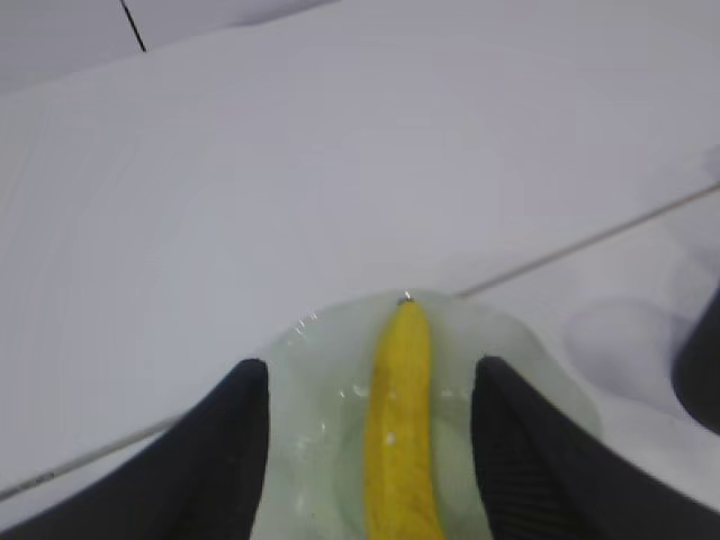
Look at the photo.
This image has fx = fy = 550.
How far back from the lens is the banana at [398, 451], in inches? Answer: Depth: 12.6 in.
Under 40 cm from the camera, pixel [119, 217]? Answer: No
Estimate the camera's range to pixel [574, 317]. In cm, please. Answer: I'd say 41.5 cm.
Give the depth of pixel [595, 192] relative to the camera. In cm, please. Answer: Maybe 49.7 cm.
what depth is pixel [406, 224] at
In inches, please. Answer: The depth is 19.6 in.
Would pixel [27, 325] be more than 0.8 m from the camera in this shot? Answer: No
